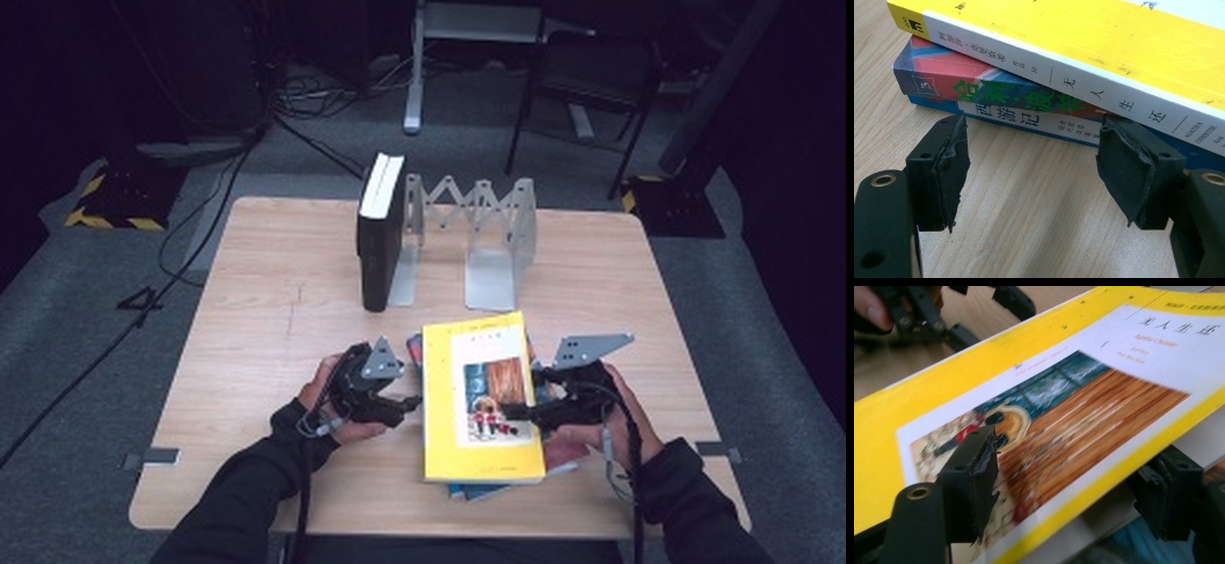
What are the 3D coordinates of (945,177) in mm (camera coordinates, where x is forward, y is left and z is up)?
(74, 29, -12)

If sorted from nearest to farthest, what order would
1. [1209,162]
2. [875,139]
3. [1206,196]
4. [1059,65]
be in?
[1206,196]
[1059,65]
[1209,162]
[875,139]

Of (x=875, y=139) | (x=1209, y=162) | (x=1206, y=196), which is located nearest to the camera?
(x=1206, y=196)

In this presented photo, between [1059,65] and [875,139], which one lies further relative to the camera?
[875,139]

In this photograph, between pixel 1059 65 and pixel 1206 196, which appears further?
pixel 1059 65

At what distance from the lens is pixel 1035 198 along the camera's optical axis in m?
0.131

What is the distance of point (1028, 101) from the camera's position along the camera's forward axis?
11.1 centimetres

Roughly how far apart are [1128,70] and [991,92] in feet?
0.180

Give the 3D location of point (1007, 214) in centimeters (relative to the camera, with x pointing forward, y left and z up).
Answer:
(12.6, 1.6, -3.8)

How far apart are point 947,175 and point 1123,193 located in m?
0.058

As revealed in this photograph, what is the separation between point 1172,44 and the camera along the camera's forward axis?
9.6 centimetres

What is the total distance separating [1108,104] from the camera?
84mm

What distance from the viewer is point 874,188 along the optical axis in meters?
0.064

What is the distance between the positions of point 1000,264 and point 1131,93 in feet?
0.305

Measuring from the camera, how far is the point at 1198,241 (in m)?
0.068

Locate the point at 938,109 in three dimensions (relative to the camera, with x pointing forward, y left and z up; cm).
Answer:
(15.5, 6.5, 1.9)

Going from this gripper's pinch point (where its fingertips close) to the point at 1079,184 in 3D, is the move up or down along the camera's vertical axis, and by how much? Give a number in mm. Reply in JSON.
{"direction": "down", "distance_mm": 22}

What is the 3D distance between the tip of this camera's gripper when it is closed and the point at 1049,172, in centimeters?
3.1

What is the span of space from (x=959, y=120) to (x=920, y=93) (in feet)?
0.114

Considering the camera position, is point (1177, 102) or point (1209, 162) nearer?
point (1177, 102)

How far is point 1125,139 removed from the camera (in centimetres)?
8.4

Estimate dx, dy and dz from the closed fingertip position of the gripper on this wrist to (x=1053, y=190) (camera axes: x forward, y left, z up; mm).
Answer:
(21, -7, -25)

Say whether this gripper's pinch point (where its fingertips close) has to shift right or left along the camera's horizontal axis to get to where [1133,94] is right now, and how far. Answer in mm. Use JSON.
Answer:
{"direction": "right", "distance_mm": 32}

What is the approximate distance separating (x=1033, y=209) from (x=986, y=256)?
0.031 metres

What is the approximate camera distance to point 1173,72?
9.0cm

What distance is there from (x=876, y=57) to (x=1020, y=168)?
0.140 metres

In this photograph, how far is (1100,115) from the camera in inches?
3.92
